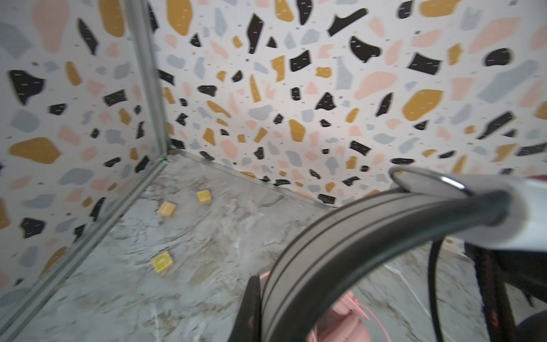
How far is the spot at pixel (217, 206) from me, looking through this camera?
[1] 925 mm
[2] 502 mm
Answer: 2
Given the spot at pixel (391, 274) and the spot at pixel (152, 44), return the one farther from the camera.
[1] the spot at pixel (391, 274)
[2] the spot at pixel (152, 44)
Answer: 1
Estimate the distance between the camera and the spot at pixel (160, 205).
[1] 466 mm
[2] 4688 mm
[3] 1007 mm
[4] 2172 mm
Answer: 1
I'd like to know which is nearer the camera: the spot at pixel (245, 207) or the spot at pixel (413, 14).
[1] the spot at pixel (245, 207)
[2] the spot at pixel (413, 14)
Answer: 2
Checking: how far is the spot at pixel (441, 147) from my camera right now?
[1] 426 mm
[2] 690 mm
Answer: 1
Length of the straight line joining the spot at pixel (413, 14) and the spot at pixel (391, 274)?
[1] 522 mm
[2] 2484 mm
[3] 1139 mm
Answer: 1
